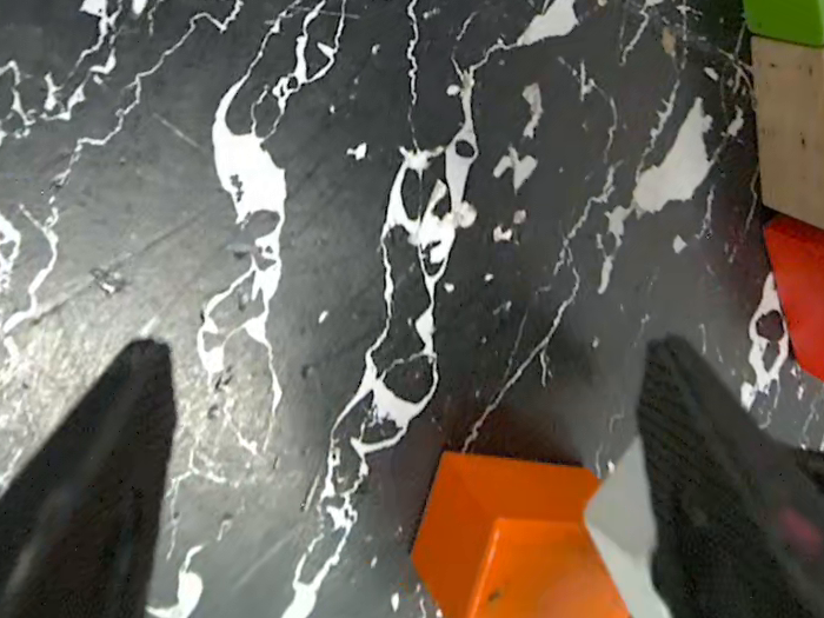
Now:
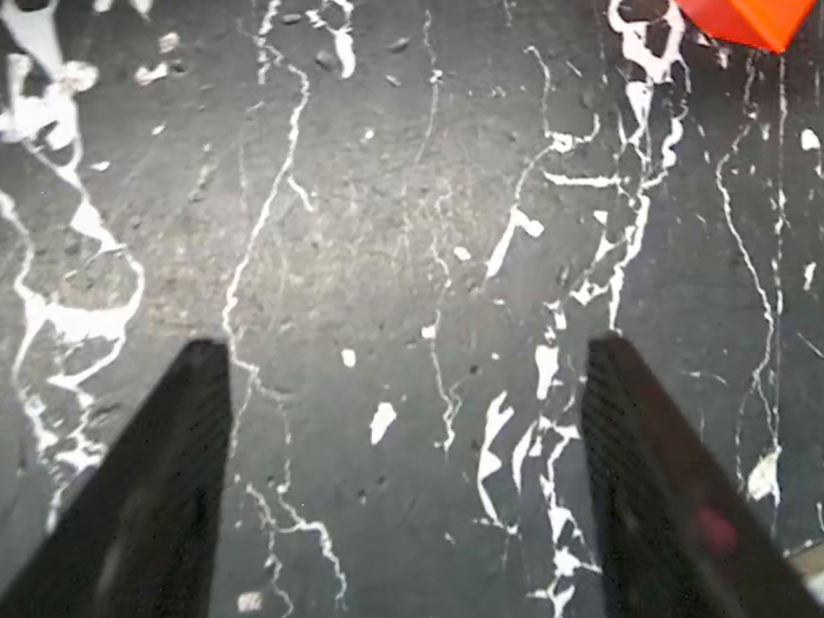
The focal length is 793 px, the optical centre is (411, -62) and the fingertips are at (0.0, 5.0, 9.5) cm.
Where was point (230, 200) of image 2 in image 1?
[504, 351]
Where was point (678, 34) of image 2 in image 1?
[782, 359]
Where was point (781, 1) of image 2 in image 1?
out of view
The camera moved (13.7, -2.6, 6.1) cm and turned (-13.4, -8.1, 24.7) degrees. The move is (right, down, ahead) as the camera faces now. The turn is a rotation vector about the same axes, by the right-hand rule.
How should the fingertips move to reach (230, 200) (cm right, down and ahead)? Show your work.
Same point in image 1: (504, 351)
Lens distortion: small
With the camera's turn undone = (504, 351) rotated by (13.4, 8.1, -24.7) degrees = (726, 59)
Parallax in x = 726 − 230 = 496 px
Pixels from centre = 726 − 411 = 315 px
Depth = (focal length × move right − pixels from centre × move ahead) ÷ parallax = (793 × 13.7 − 315 × 6.1) ÷ 496 = (10864.1 − 1921.5) ÷ 496 = 8942.6 ÷ 496 = 18.0 cm
Right of the camera ≈ -4.1 cm
Down from the camera ≈ 5.6 cm
Offset = (right, down, depth) − fingertips = (-4.1, 5.6, 18.0) − (0.0, 5.0, 9.5) = (-4.1, 0.6, 8.5) cm
Would closing now pinch that exact spot? no
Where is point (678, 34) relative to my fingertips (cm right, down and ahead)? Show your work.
Same point in image 1: (782, 359)
Lens distortion: small
With the camera's turn undone = (782, 359) rotated by (13.4, 8.1, -24.7) degrees = (1005, -38)
Parallax in x = 1005 − 678 = 327 px
Pixels from centre = 1005 − 411 = 594 px
Depth = (focal length × move right − pixels from centre × move ahead) ÷ parallax = (793 × 13.7 − 594 × 6.1) ÷ 327 = (10864.1 − 3623.4) ÷ 327 = 7240.7 ÷ 327 = 22.1 cm
Right of the camera ≈ 7.4 cm
Down from the camera ≈ 2.5 cm
Offset = (right, down, depth) − fingertips = (7.4, 2.5, 22.1) − (0.0, 5.0, 9.5) = (7.4, -2.5, 12.6) cm
Would closing now pinch that exact spot? no
